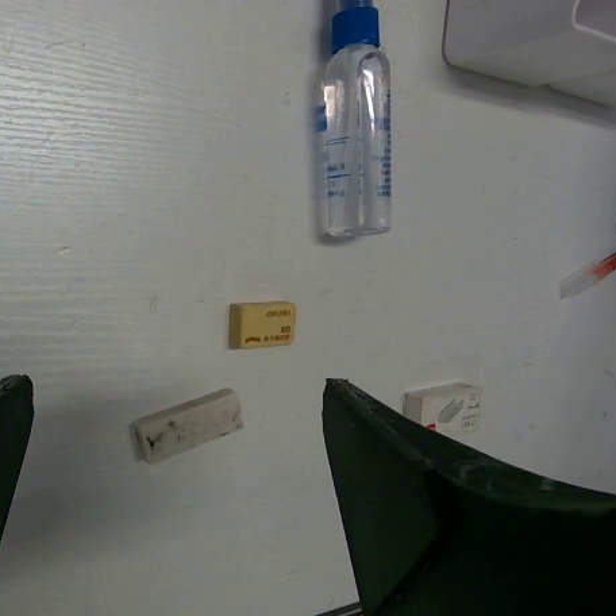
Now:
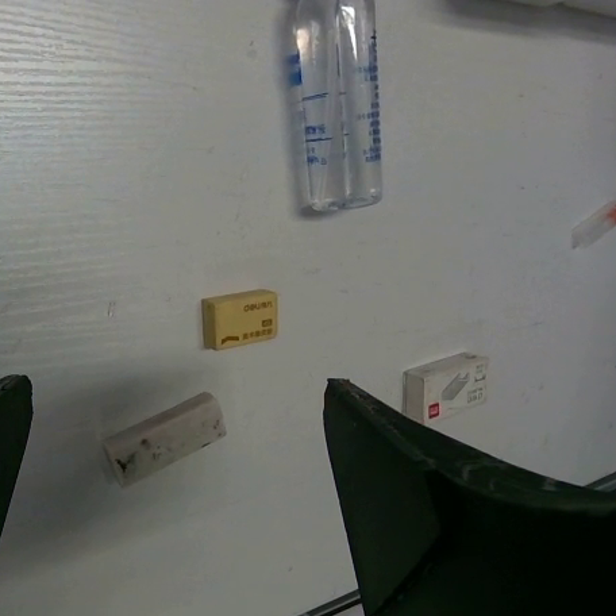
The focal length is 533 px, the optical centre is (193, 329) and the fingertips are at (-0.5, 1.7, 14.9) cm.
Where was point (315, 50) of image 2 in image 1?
[339, 104]
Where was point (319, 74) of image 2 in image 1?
[341, 123]
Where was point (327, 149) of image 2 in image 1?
[345, 183]
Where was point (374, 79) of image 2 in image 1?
[388, 129]
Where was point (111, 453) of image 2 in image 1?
[142, 431]
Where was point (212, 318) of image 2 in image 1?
[239, 319]
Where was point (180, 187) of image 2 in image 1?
[219, 205]
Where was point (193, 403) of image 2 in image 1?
[216, 395]
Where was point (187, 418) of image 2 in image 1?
[210, 406]
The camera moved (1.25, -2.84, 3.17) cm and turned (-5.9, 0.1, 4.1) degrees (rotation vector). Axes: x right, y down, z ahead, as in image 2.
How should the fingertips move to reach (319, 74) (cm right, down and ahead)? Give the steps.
Match in image 1: (341, 123)
Lens distortion: small
Corrected for the turn = (341, 123) rotated by (5.9, -0.1, -4.1) degrees = (329, 46)
Shift in y = 46 - 74 = -28 px
Pixels from centre = 46 - 329 = -283 px
Depth = (focal length * move down - pixels from centre * move ahead) / shift = (533 * (-2.84) - (-283) * 3.17) / (-28) = (-1513.72 - (-897.11)) / (-28) = -616.61 / (-28) = 22.0 cm
Right of the camera = (x - centre x) * depth / focal length = (319 - 193) * 22.0 / 533 = 5.2 cm
Down from the camera = (y - centre y) * depth / focal length = (74 - 329) * 22.0 / 533 = -10.5 cm
Offset = (right, down, depth) - fingertips = (5.2, -10.5, 22.0) - (-0.5, 1.7, 14.9) = (5.7, -12.2, 7.1) cm
Would closing now pinch that exact spot? no
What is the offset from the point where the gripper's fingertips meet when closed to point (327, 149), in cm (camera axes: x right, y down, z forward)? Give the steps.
Match in image 1: (345, 183)
Lens distortion: small
Corrected for the turn = (345, 183) rotated by (5.9, -0.1, -4.1) degrees = (336, 111)
Shift in y = 111 - 149 = -38 px
Pixels from centre = 111 - 329 = -218 px
Depth = (focal length * move down - pixels from centre * move ahead) / shift = (533 * (-2.84) - (-218) * 3.17) / (-38) = (-1513.72 - (-691.06)) / (-38) = -822.66 / (-38) = 21.6 cm
Right of the camera = (x - centre x) * depth / focal length = (327 - 193) * 21.6 / 533 = 5.4 cm
Down from the camera = (y - centre y) * depth / focal length = (149 - 329) * 21.6 / 533 = -7.3 cm
Offset = (right, down, depth) - fingertips = (5.4, -7.3, 21.6) - (-0.5, 1.7, 14.9) = (5.9, -9.0, 6.7) cm
Would closing now pinch that exact spot? no
